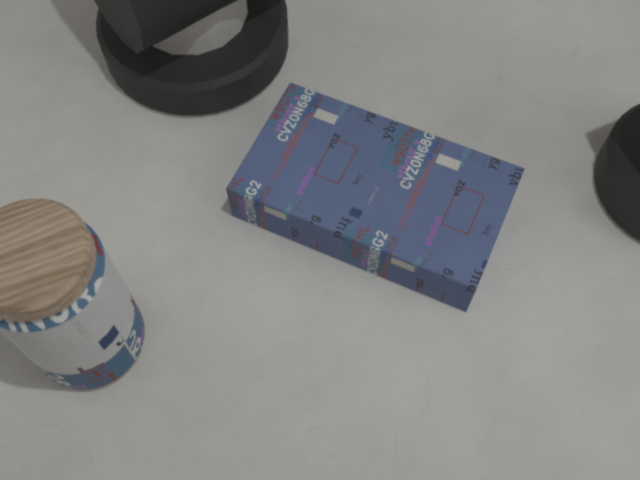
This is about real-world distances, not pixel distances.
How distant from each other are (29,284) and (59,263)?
0.016 meters

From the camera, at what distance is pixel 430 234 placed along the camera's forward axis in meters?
0.465

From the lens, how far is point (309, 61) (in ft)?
1.885

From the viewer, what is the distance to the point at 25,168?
0.531 m

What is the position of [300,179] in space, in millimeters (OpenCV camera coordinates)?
(-12, -38, 483)

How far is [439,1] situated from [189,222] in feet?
0.885

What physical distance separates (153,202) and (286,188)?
0.328 feet

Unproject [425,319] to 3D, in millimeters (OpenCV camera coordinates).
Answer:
(66, 50, 478)

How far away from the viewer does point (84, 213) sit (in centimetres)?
51.4

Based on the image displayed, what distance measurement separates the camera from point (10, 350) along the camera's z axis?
1.541 ft

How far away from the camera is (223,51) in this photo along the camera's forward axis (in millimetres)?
534

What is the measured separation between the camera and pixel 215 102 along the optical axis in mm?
537

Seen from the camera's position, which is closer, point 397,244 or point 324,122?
point 397,244

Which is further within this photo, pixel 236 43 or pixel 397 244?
pixel 236 43

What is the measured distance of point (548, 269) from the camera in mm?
494

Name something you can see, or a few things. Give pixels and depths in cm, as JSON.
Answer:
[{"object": "box", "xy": [375, 194], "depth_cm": 47.8}]

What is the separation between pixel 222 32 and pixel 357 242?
181 millimetres

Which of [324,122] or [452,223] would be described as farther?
[324,122]
